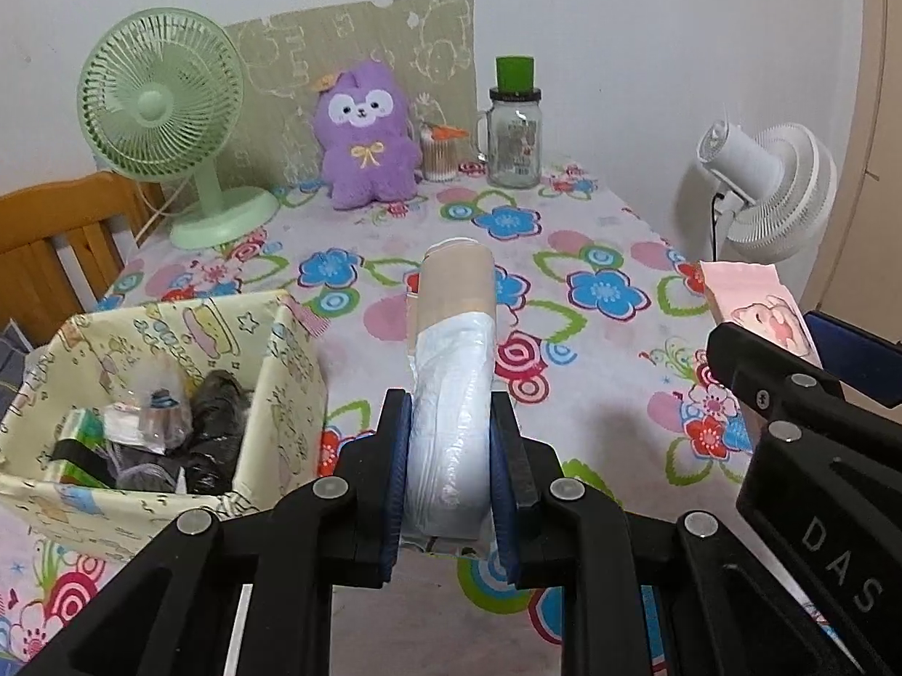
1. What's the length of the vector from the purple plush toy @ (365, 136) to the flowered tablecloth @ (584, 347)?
approx 39.9 centimeters
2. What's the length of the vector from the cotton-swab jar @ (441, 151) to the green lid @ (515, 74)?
approx 16.0 centimeters
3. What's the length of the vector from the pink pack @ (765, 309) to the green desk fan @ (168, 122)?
approx 54.1 centimeters
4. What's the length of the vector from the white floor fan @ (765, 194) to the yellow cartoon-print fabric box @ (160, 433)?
approx 89.5 centimeters
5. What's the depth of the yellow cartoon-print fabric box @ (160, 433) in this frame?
That's 19.4 centimeters.
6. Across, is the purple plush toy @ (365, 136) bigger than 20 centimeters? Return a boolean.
False
